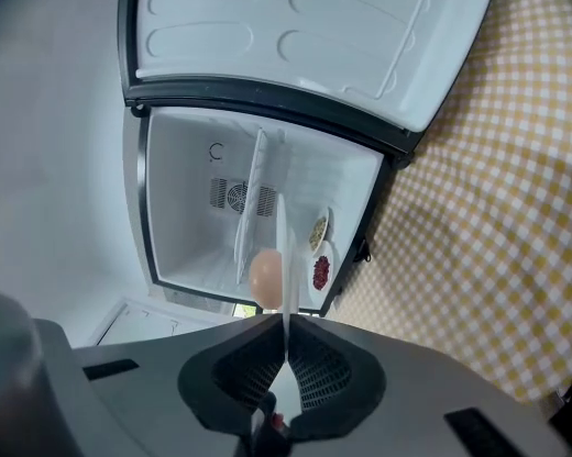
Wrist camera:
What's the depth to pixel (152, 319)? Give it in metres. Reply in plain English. That's 1.230 meters.
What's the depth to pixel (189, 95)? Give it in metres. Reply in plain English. 0.170 meters from the camera.
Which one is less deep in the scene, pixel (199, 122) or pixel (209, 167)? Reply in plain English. That would be pixel (199, 122).
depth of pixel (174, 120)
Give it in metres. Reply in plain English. Its depth is about 0.248 meters.
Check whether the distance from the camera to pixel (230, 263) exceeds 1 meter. no
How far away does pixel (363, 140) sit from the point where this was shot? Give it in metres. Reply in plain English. About 0.219 meters from the camera.
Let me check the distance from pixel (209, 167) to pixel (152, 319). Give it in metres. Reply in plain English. 1.687 meters or so.
